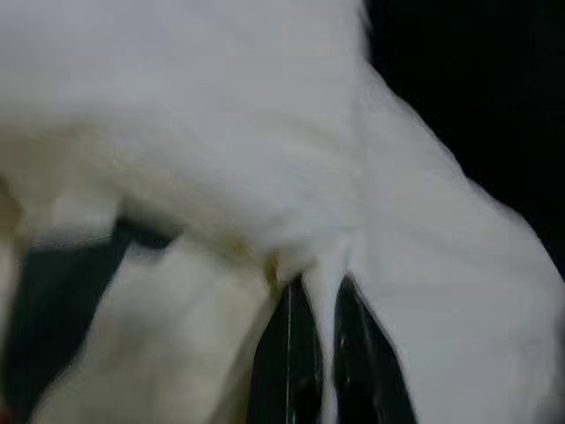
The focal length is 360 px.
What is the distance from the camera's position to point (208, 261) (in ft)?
0.33

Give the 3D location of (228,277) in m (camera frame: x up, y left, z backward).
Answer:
(-0.018, 0.016, -0.102)

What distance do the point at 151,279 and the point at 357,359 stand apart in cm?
5.6

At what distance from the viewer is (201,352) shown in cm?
9.1

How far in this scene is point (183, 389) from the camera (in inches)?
3.40

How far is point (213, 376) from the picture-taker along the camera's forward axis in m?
0.09

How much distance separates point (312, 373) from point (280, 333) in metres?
0.01

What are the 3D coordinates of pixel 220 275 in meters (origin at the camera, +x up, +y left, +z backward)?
(-0.017, 0.018, -0.102)

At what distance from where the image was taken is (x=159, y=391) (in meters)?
0.09

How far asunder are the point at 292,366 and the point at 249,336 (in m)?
0.03

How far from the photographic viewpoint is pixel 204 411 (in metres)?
0.09

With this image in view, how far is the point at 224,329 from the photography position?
94mm

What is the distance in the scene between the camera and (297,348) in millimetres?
74

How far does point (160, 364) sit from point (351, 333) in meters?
0.05

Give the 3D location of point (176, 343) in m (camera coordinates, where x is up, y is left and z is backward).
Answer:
(-0.033, 0.027, -0.091)

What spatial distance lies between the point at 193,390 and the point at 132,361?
0.02 meters

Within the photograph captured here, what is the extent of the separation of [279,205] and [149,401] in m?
0.06

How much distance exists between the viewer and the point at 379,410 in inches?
2.82
